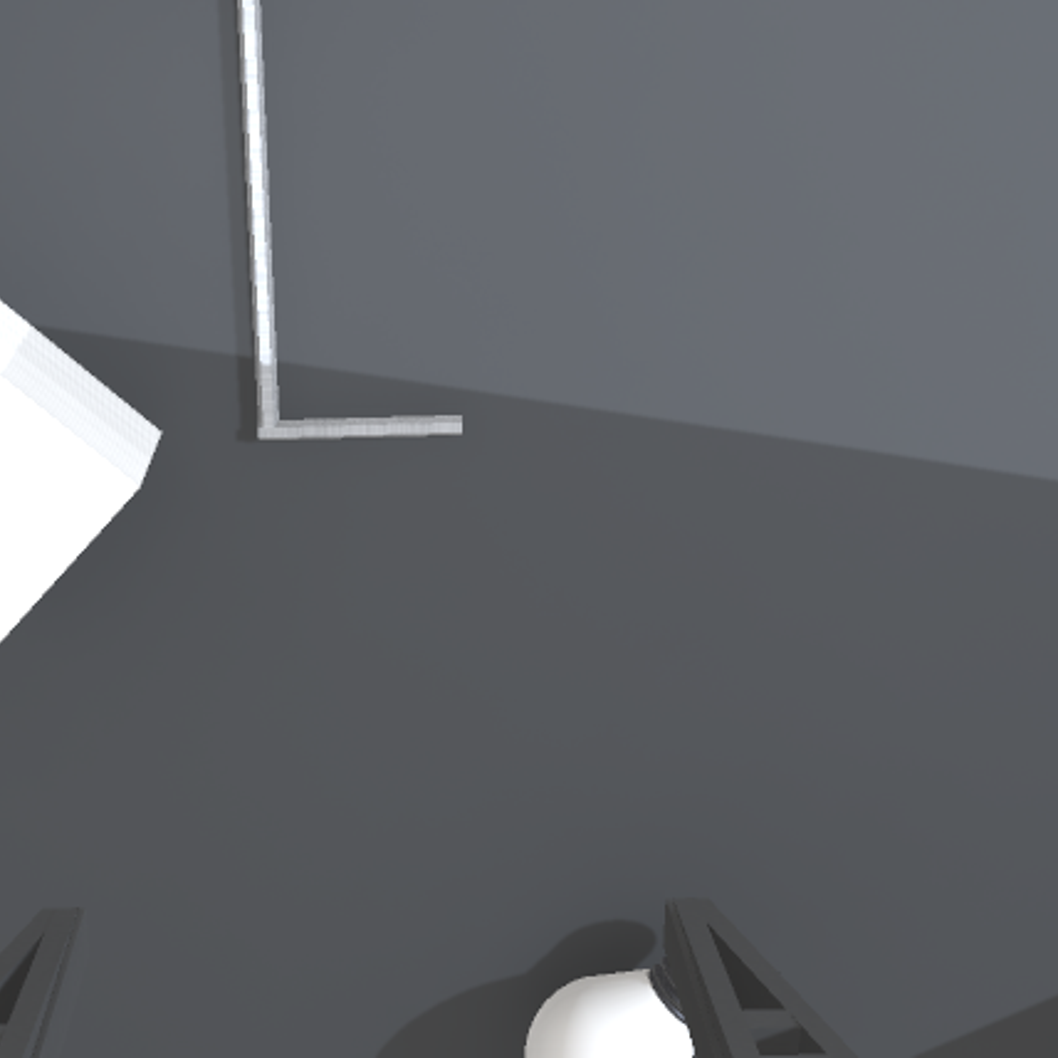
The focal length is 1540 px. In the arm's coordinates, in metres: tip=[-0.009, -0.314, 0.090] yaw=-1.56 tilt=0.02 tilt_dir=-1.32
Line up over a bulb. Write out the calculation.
Bulb: pixel (614, 1019)
Where the gripper would land: (368, 653)
Error right in the picture ≈ 0.037 m
Error up in the picture ≈ -0.054 m
Picture right, in the arm's axes = (cos(yaw), sin(yaw)) = (cos(-1.56), sin(-1.56)) = (0.011, -1.000)
Picture up, in the arm's axes = (-sin(yaw), cos(yaw)) = (1.000, 0.011)
Move = error right × picture right + error up × picture up = 0.037 × (0.011, -1.000) + (-0.054) × (1.000, 0.011) = (-0.054, -0.038) m
New position = tip + move = (-0.009, -0.314) + (-0.054, -0.038) = (-0.063, -0.352) m
Length of the move = √((-0.054)² + (-0.038)²) = 0.066 m
Lined up already (within 0.02 m)? 0.066 ≥ 0.02, so no
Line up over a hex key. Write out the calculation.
Hex key: pixel (260, 213)
Where the gripper would land: (368, 653)
Error right in the picture ≈ -0.015 m
Error up in the picture ≈ 0.069 m
Picture right, in the arm's axes = (cos(yaw), sin(yaw)) = (cos(-1.56), sin(-1.56)) = (0.011, -1.000)
Picture up, in the arm's axes = (-sin(yaw), cos(yaw)) = (1.000, 0.011)
Move = error right × picture right + error up × picture up = -0.015 × (0.011, -1.000) + 0.069 × (1.000, 0.011) = (0.069, 0.016) m
New position = tip + move = (-0.009, -0.314) + (0.069, 0.016) = (0.060, -0.298) m
Length of the move = √(0.069² + 0.016²) = 0.071 m
Lined up already (within 0.02 m)? 0.071 ≥ 0.02, so no
